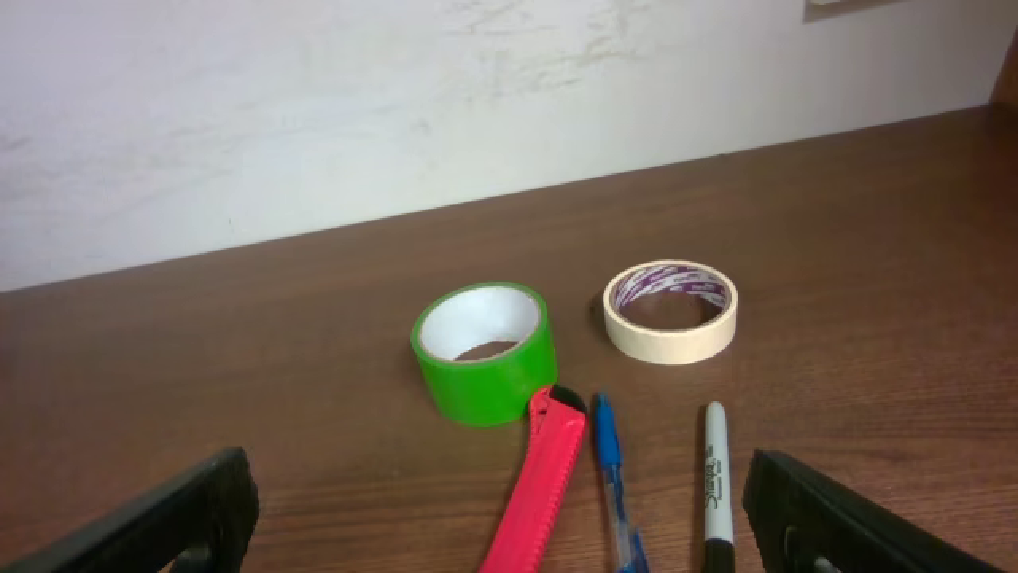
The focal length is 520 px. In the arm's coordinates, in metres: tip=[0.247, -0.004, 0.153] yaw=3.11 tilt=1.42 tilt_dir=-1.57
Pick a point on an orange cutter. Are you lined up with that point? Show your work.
Orange cutter: pixel (538, 494)
Going straight down, the gripper lands: below the image
Gap right in the image ≈ -0.013 m
Gap up in the image ≈ 0.104 m
Image right, in the arm's axes = (cos(yaw), sin(yaw)) = (cos(3.11), sin(3.11)) = (-1.000, 0.032)
Image up, in the arm's axes = (-sin(yaw), cos(yaw)) = (-0.032, -1.000)
Move = gap right · image right + gap up · image up = -0.013 · (-1.000, 0.032) + 0.104 · (-0.032, -1.000) = (0.010, -0.104) m
New position = tip + move = (0.247, -0.004) + (0.010, -0.104) = (0.257, -0.108) m
Distance to move = √(0.010² + (-0.104)²) = 0.104 m
Lined up (within 0.02 m)? 0.104 ≥ 0.02, so no
